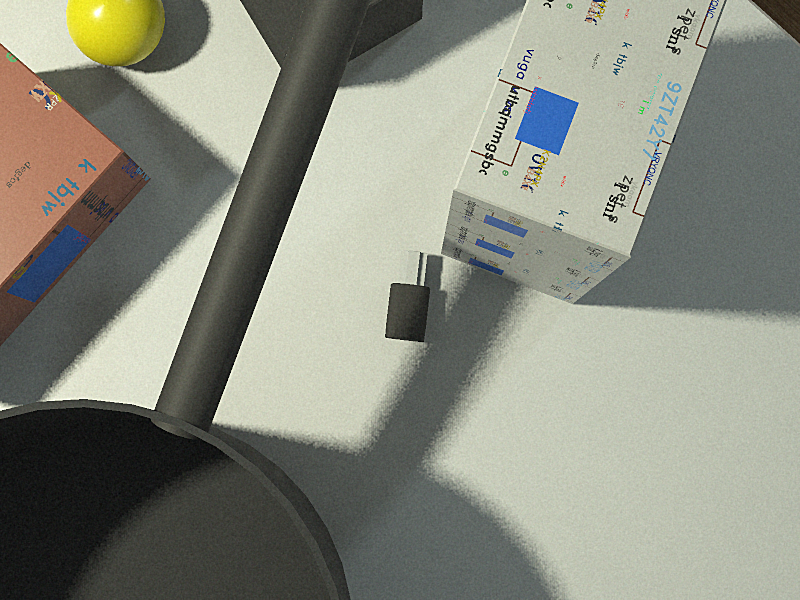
Distance between the point at (309,321) and the box @ (576,139) please
Measure in millimeters.
203 millimeters.
Tell me the distance from the viewpoint to the plug @ (408,299). Measure in millimeters.
634 millimeters.
What distance separates the ball @ (115,29) from the camera (millimeters)?
618 millimeters.
Determine whether the box @ (576,139) is located at a distance greater than 700 millimeters from the camera. Write 1 for yes and 0 for no.
0
What is the depth value of the point at (309,321) (millimeters)?
646 millimeters.
